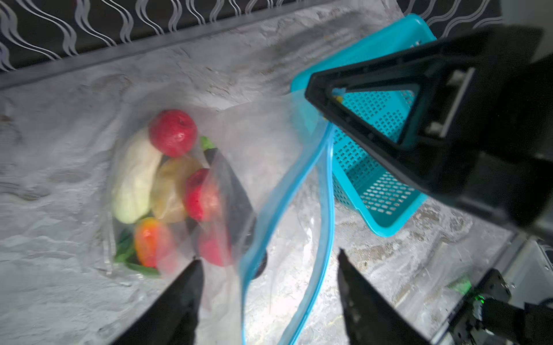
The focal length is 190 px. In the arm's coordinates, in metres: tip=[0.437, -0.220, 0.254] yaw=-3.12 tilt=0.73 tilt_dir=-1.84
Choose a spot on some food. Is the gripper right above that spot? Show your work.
Food: pixel (173, 133)
Spot straight below the gripper: (233, 227)
Offset right in the image ~ -0.088 m
Offset up in the image ~ 0.121 m
Image right, in the arm's axes = (cos(yaw), sin(yaw)) = (cos(-3.12), sin(-3.12)) = (-1.000, -0.022)
Image up, in the arm's axes = (-sin(yaw), cos(yaw)) = (0.022, -1.000)
Move = offset right * image right + offset up * image up = -0.088 * (-1.000, -0.022) + 0.121 * (0.022, -1.000) = (0.091, -0.119) m
Goal = tip + move = (0.437, -0.220) + (0.091, -0.119) = (0.528, -0.339) m
Distance to move = sqrt(0.091**2 + (-0.119)**2) = 0.150 m
Lined up (within 0.02 m)? 0.150 >= 0.02, so no
